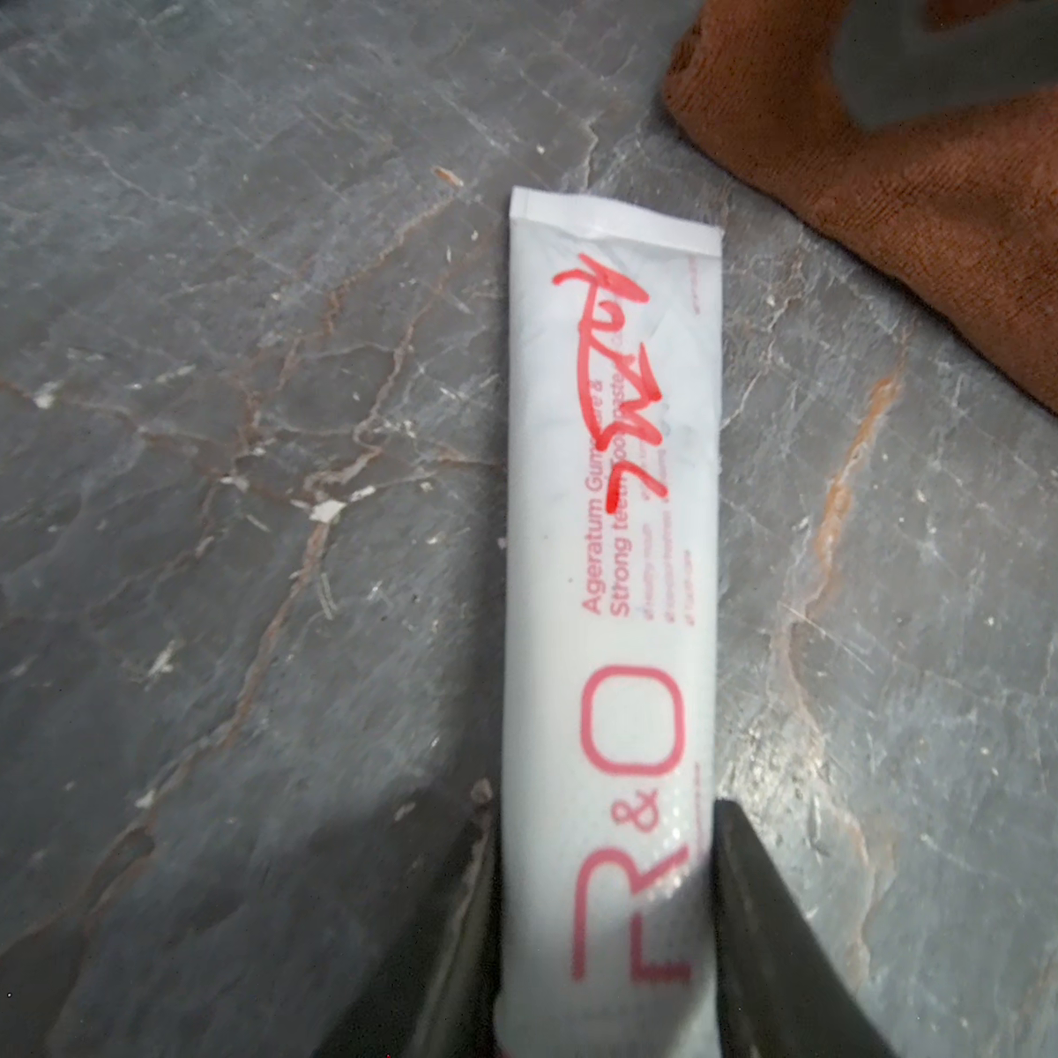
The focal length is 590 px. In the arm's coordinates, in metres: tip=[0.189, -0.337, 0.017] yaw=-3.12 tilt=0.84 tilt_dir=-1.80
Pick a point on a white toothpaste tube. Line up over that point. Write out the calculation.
White toothpaste tube: pixel (608, 975)
Where the gripper would land: (592, 850)
Error right in the picture ≈ -0.003 m
Error up in the picture ≈ -0.011 m
Picture right, in the arm's axes = (cos(yaw), sin(yaw)) = (cos(-3.12), sin(-3.12)) = (-1.000, -0.022)
Picture up, in the arm's axes = (-sin(yaw), cos(yaw)) = (0.022, -1.000)
Move = error right × picture right + error up × picture up = -0.003 × (-1.000, -0.022) + (-0.011) × (0.022, -1.000) = (0.003, 0.011) m
Goal = tip + move = (0.189, -0.337) + (0.003, 0.011) = (0.192, -0.326) m
Distance to move = √(0.003² + 0.011²) = 0.011 m
Already lined up (within 0.02 m)? 0.011 < 0.02, so yes
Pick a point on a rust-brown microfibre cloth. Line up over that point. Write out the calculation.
Rust-brown microfibre cloth: pixel (1043, 207)
Where the gripper would land: (592, 850)
Error right in the picture ≈ 0.096 m
Error up in the picture ≈ 0.120 m
Picture right, in the arm's axes = (cos(yaw), sin(yaw)) = (cos(-3.12), sin(-3.12)) = (-1.000, -0.022)
Picture up, in the arm's axes = (-sin(yaw), cos(yaw)) = (0.022, -1.000)
Move = error right × picture right + error up × picture up = 0.096 × (-1.000, -0.022) + 0.120 × (0.022, -1.000) = (-0.093, -0.122) m
Goal = tip + move = (0.189, -0.337) + (-0.093, -0.122) = (0.096, -0.459) m
Distance to move = √((-0.093)² + (-0.122)²) = 0.153 m
Already lined up (within 0.02 m)? 0.153 ≥ 0.02, so no
